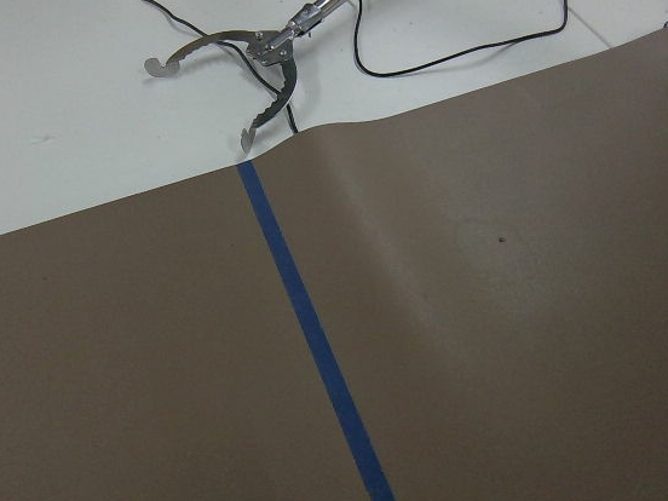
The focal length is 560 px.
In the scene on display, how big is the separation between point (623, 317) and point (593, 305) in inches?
0.61

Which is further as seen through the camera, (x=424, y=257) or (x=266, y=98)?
(x=266, y=98)

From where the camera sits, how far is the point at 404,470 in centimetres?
25.6

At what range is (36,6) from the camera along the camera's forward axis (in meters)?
0.644

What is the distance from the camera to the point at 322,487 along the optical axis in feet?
0.833

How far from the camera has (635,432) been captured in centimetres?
26.1

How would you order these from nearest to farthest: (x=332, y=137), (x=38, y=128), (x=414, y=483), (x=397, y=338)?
(x=414, y=483)
(x=397, y=338)
(x=332, y=137)
(x=38, y=128)

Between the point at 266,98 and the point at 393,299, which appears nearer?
the point at 393,299

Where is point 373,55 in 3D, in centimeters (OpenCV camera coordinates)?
(4.1, -20.2, 58.1)

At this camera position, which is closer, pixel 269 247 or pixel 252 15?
pixel 269 247

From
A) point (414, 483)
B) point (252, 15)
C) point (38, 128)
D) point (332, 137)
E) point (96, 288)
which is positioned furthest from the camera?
point (252, 15)

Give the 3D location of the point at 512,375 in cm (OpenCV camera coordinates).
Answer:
(8.8, 6.2, 27.9)

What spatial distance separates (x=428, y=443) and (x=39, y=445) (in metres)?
0.185

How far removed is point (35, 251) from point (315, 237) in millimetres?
164

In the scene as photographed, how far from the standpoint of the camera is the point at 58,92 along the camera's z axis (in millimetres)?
560

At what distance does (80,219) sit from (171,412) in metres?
0.139

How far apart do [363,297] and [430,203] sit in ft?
0.249

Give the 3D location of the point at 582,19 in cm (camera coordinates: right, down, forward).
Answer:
(26.9, -25.0, 60.7)

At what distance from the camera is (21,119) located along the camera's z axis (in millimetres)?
540

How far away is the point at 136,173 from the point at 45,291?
20.6 cm

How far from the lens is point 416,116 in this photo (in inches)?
14.97

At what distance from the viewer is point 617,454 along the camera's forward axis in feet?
0.838

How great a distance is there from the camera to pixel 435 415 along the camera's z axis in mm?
269
